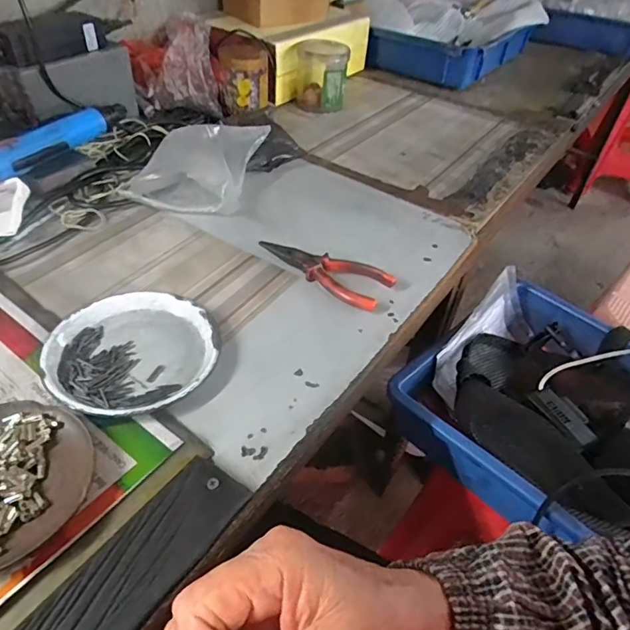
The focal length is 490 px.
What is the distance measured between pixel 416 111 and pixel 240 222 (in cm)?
49.9

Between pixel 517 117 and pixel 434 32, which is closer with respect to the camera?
pixel 517 117

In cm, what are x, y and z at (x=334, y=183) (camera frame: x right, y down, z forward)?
(2.6, -17.7, 65.3)

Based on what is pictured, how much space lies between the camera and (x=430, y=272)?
0.522 meters

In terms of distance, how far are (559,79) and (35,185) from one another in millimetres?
1152

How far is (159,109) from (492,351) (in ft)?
1.962

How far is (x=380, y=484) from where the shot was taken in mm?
1034

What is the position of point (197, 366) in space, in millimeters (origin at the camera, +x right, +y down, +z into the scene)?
(-96, 42, 401)

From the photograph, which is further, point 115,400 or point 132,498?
point 115,400

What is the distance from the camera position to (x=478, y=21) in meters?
1.102

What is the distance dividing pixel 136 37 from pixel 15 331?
0.580 metres

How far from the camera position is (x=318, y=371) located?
41.2 centimetres

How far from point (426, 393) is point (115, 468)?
37.3cm

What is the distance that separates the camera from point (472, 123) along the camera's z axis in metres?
0.875

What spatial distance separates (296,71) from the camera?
817mm

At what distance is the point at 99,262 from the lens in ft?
1.617

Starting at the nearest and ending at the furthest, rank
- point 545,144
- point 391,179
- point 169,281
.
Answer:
point 169,281
point 391,179
point 545,144

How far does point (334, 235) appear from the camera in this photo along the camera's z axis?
56.6cm

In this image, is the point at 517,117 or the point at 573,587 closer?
the point at 573,587

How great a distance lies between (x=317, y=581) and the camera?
19.3 centimetres

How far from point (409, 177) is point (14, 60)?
518 mm

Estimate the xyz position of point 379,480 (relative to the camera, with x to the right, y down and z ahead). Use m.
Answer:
(0.137, 0.351, 1.033)

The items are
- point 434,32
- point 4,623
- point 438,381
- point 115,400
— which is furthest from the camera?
point 434,32
